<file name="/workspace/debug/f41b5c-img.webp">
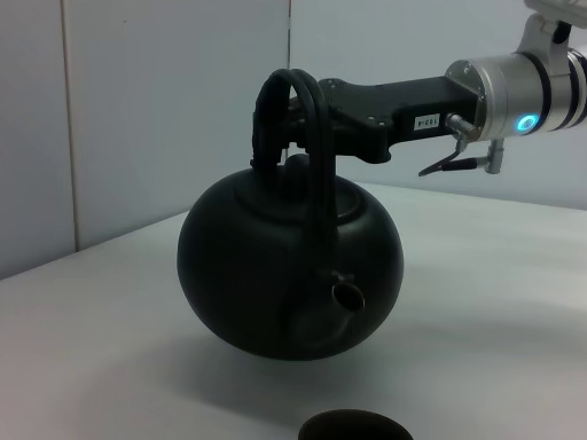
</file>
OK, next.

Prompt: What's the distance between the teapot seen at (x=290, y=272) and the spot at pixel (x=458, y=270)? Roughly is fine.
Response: 31 centimetres.

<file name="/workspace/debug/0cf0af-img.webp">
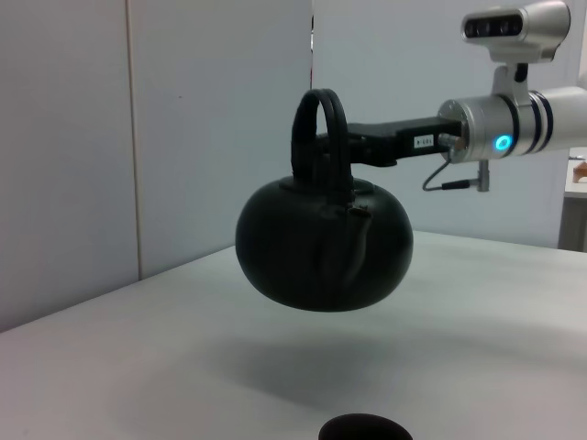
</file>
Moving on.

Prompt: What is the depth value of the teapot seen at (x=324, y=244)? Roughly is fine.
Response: 35 centimetres.

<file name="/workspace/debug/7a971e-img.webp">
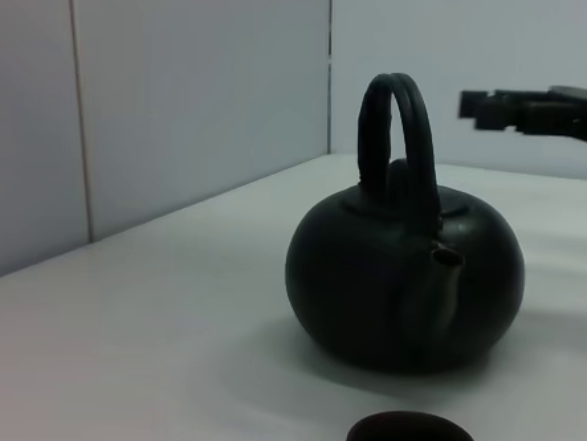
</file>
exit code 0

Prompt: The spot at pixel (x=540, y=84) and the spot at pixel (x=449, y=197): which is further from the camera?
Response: The spot at pixel (x=540, y=84).

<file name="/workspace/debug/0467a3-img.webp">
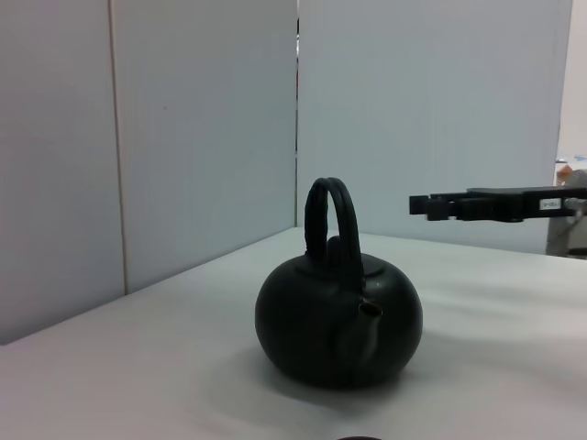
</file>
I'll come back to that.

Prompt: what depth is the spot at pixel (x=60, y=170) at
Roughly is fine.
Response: 53 centimetres.

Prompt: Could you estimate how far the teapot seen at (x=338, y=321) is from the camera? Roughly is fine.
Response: 38 centimetres.

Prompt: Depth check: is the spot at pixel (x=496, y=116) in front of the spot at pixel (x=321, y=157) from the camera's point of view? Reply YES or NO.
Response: YES.

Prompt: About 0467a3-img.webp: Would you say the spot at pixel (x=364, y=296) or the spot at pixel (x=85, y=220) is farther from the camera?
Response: The spot at pixel (x=85, y=220).

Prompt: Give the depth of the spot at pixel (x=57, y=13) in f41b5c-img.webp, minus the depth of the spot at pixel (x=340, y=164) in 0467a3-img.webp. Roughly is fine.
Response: -35 centimetres.

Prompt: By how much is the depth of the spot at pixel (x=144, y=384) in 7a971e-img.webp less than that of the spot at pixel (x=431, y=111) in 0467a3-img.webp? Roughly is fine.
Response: 41 centimetres.

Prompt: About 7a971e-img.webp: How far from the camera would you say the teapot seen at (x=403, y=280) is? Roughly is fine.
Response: 39 centimetres.

